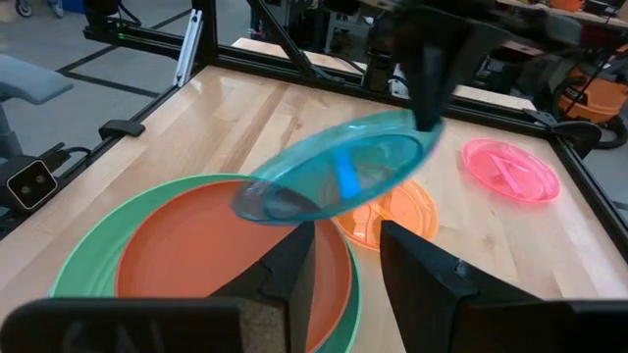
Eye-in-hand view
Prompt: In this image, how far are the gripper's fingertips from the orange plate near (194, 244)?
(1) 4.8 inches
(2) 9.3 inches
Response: (2)

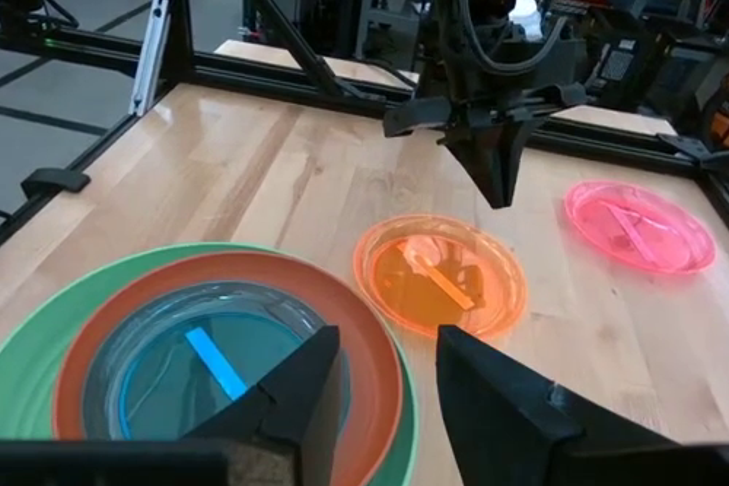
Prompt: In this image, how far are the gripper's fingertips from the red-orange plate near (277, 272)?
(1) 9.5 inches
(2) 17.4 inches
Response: (1)

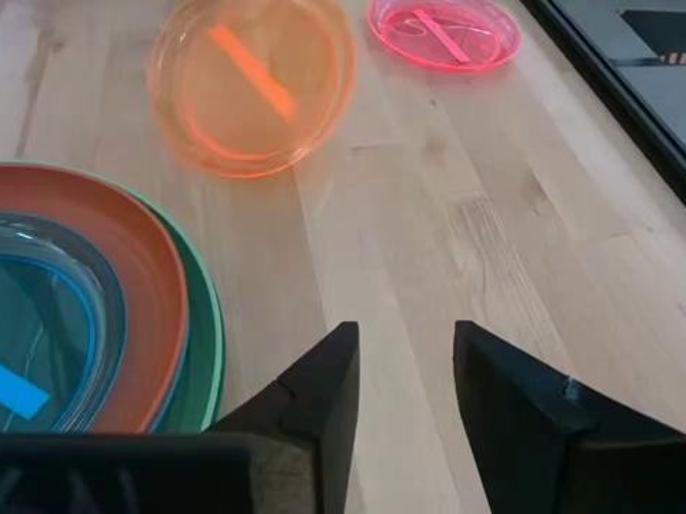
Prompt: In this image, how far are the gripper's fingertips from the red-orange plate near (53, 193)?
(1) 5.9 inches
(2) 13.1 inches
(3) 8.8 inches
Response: (3)

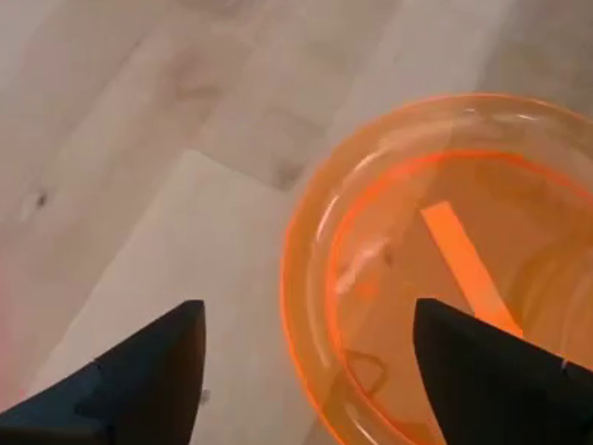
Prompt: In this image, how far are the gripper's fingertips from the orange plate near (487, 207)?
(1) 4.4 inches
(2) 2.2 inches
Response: (1)

